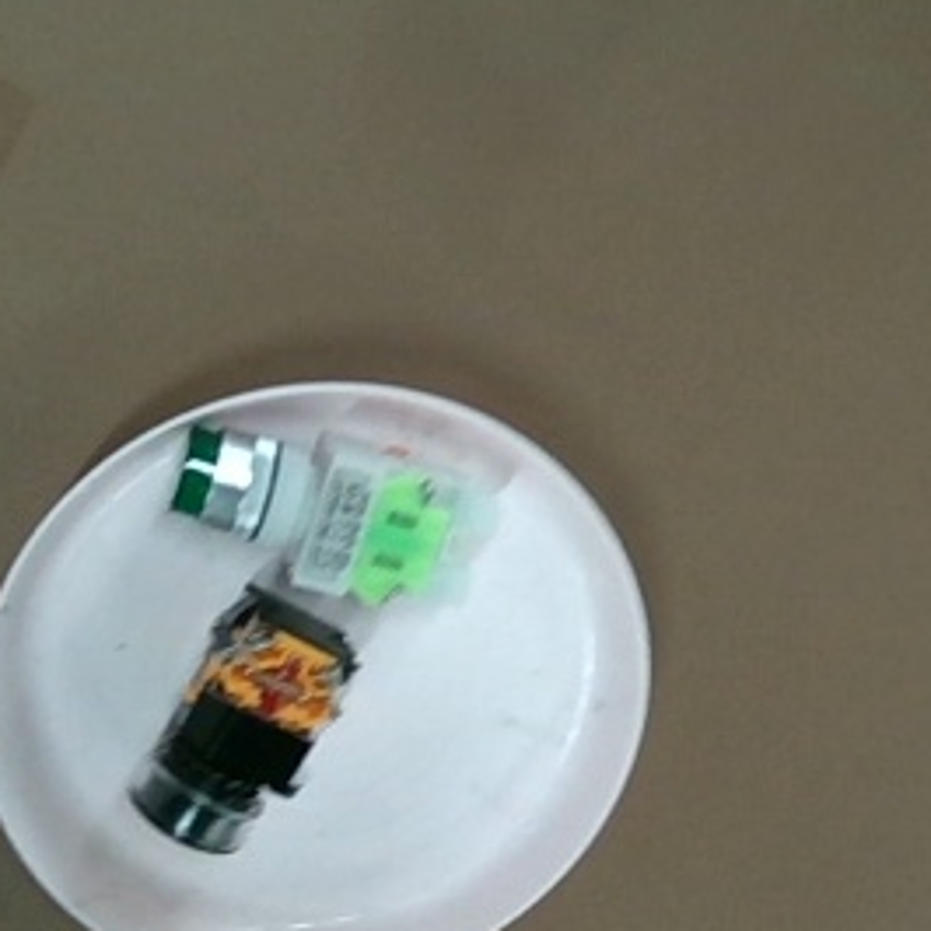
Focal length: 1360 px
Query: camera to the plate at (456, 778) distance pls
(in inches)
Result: It's 16.3 inches away.
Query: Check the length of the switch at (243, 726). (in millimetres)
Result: 71 millimetres end to end.
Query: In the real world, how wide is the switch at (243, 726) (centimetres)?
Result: Somewhere near 3.6 centimetres.
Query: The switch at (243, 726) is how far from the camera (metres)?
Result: It's 0.359 metres away.
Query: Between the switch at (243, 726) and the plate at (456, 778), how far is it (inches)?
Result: Straight line: 3.1 inches.
